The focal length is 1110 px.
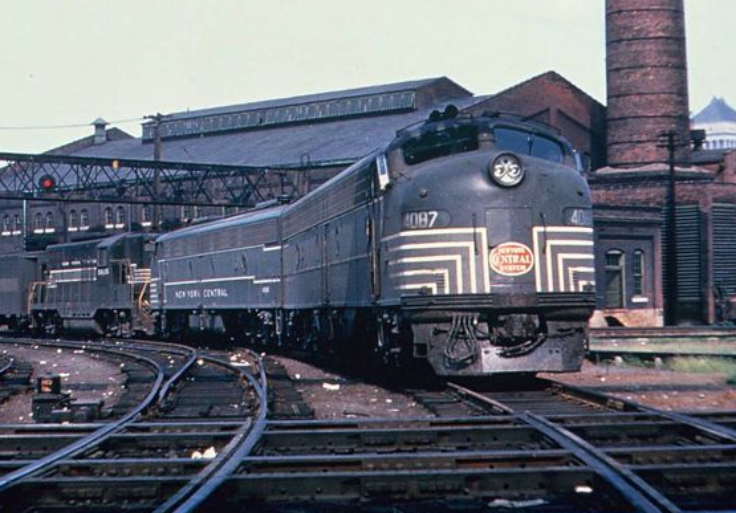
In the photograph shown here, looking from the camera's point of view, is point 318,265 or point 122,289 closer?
point 318,265

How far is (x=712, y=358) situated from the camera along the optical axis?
2002 centimetres

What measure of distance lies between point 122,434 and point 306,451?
1.79m

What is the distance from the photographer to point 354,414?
1213cm

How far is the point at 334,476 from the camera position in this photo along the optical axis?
691 cm

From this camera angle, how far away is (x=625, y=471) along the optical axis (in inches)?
274

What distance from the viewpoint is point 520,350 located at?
13434 millimetres

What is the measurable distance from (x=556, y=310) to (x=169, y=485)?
733 centimetres

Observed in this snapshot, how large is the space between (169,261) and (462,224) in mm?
19282

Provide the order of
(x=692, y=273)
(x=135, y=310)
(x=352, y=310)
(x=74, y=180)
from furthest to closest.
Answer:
(x=74, y=180)
(x=692, y=273)
(x=135, y=310)
(x=352, y=310)

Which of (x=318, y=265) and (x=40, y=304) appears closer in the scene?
(x=318, y=265)

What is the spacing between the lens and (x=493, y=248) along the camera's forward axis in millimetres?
13392

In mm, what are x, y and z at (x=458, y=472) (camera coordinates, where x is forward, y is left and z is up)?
(6869, -557, -1333)

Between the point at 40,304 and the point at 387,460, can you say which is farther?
the point at 40,304

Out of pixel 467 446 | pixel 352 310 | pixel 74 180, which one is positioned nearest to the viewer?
pixel 467 446

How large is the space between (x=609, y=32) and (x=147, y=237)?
2671 cm

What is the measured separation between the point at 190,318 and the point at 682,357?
14.4 meters

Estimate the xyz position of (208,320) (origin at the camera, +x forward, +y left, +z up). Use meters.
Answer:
(28.76, 4.10, -1.64)

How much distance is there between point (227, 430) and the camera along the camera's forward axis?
10277 mm

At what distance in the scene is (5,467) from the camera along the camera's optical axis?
7793 mm

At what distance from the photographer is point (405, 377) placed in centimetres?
1667

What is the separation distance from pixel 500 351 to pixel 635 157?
40.2 m

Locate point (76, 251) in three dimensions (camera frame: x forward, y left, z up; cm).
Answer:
(3669, 958, 18)
